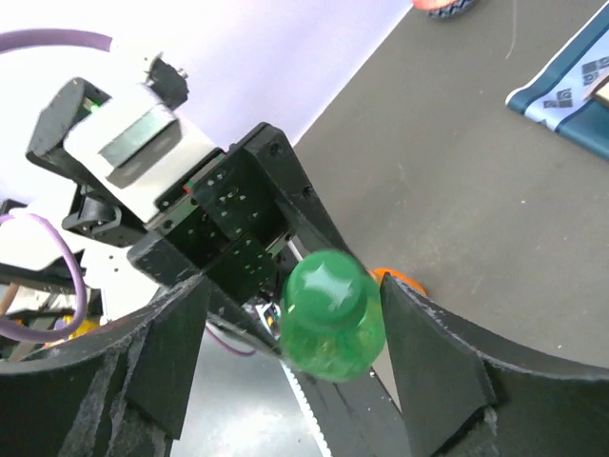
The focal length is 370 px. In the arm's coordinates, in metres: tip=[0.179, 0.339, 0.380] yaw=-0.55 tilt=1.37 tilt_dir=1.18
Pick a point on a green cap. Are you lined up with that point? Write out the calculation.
Green cap: at (318, 305)
Where the gripper would land, going straight down: (497, 363)
Gap right in the image ≈ -0.001 m
Gap up in the image ≈ -0.006 m (measured in the arm's xy plane; from this camera angle, the point appears above the landing spot)
Image right, in the arm's axes = (cos(yaw), sin(yaw)) = (cos(-0.55), sin(-0.55)) = (0.853, -0.523)
Image up, in the arm's axes = (-sin(yaw), cos(yaw)) = (0.523, 0.853)
Move = gap right × image right + gap up × image up = -0.001 × (0.853, -0.523) + (-0.006) × (0.523, 0.853) = (-0.004, -0.005) m
Goal = tip + move = (0.179, 0.339) + (-0.004, -0.005) = (0.175, 0.334) m
Distance to move = √((-0.004)² + (-0.005)²) = 0.006 m
Lined up (within 0.02 m)? 0.006 < 0.02, so yes
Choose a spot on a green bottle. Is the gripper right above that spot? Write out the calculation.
Green bottle: at (333, 327)
Where the gripper would land, going straight down: (497, 363)
Gap right in the image ≈ 0.001 m
Gap up in the image ≈ -0.015 m (measured in the arm's xy plane; from this camera angle, the point appears above the landing spot)
Image right, in the arm's axes = (cos(yaw), sin(yaw)) = (cos(-0.55), sin(-0.55)) = (0.853, -0.523)
Image up, in the arm's axes = (-sin(yaw), cos(yaw)) = (0.523, 0.853)
Move = gap right × image right + gap up × image up = 0.001 × (0.853, -0.523) + (-0.015) × (0.523, 0.853) = (-0.007, -0.013) m
Goal = tip + move = (0.179, 0.339) + (-0.007, -0.013) = (0.172, 0.326) m
Distance to move = √((-0.007)² + (-0.013)²) = 0.015 m
Lined up (within 0.02 m)? 0.015 < 0.02, so yes
